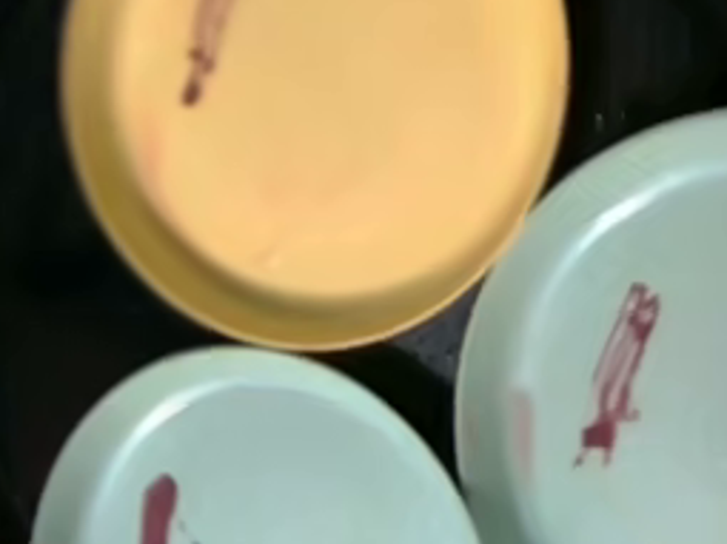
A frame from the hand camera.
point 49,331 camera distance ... 39 centimeters
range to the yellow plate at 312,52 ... 33 centimeters
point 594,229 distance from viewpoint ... 28 centimeters
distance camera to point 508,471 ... 30 centimeters
